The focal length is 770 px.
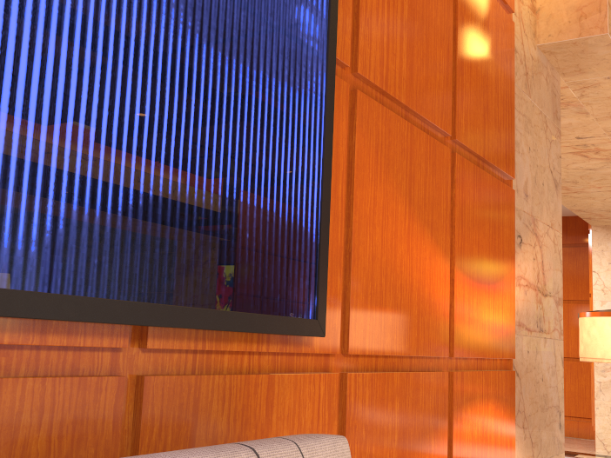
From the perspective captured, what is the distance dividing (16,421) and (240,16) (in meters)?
0.93

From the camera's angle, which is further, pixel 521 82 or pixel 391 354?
pixel 521 82

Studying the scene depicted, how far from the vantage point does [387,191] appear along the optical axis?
7.74 ft

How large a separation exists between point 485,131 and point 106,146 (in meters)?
2.20

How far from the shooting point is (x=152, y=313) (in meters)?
1.36

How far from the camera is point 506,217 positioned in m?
3.40

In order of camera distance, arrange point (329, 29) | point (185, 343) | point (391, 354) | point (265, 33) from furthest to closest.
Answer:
point (391, 354) → point (329, 29) → point (265, 33) → point (185, 343)

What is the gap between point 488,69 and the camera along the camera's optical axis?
3.27m

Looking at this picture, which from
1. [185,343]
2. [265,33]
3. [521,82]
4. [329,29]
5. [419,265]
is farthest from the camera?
[521,82]

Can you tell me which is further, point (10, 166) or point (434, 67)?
point (434, 67)

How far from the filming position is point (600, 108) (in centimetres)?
517

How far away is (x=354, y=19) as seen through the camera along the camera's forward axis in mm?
2251

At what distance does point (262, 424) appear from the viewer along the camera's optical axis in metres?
1.74

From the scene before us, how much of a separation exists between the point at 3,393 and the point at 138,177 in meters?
0.42

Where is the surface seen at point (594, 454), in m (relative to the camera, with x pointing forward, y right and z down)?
(9.13, 3.32, 2.61)

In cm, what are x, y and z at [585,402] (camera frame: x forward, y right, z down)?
(1081, 382, 238)

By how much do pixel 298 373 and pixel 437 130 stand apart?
1235 mm

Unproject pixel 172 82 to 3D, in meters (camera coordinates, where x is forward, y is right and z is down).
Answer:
(1.44, -0.25, -0.28)

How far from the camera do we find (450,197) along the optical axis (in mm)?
2817

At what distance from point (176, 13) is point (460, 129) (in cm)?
171

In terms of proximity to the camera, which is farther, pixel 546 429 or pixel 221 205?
pixel 546 429

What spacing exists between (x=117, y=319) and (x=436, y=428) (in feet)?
5.29

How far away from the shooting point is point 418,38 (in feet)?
8.59
